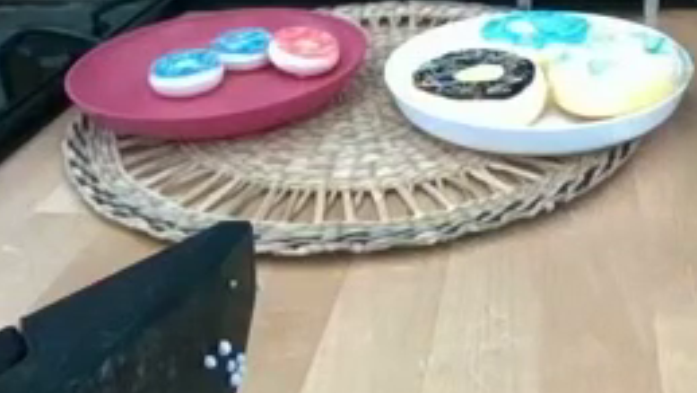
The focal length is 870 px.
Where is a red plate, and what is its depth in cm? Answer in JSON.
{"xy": [262, 98], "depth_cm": 57.5}
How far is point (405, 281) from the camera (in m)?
0.407
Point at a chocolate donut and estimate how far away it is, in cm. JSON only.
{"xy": [491, 87], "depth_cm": 51.4}
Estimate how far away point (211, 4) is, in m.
0.783
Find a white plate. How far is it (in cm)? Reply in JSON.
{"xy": [555, 138], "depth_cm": 48.3}
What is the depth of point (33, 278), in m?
0.418
